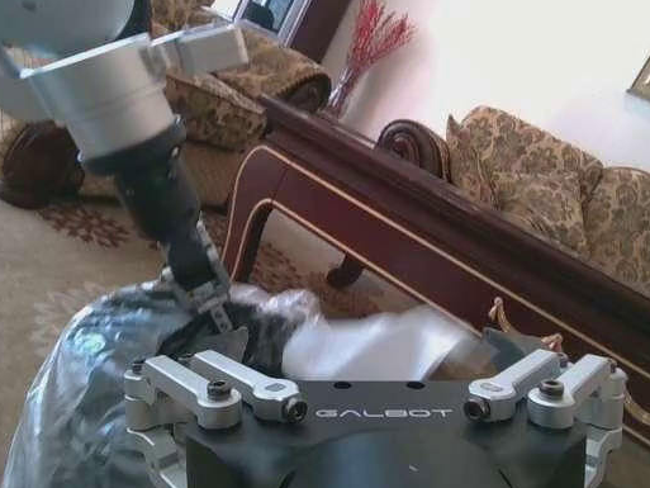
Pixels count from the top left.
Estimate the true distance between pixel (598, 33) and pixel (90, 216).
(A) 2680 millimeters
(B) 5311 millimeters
A
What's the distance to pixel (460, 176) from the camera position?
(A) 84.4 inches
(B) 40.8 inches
A
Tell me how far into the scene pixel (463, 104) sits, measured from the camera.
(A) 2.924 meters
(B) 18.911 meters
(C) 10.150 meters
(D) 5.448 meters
A
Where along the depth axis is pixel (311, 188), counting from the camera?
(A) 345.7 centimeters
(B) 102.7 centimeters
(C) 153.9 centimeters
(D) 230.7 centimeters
B
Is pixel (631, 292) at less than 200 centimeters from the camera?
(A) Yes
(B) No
A
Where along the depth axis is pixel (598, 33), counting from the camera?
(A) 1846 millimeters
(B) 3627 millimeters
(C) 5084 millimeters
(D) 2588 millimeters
D
